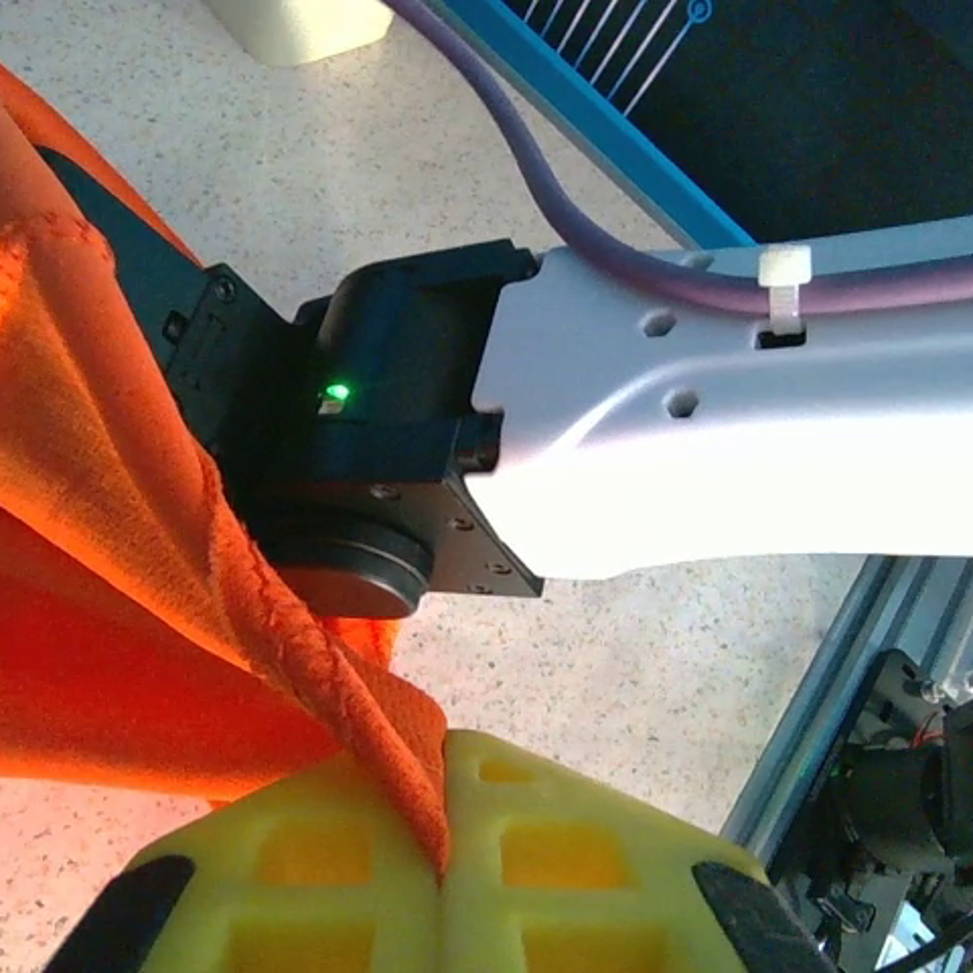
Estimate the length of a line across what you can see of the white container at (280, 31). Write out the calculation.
Physical size ≈ 10.7 cm
Opposite edges: (232, 33), (384, 33)
Apparent size = 384 - 232 = 152 px
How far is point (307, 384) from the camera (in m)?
0.189
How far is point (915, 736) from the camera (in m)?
0.473
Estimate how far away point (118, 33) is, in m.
0.487
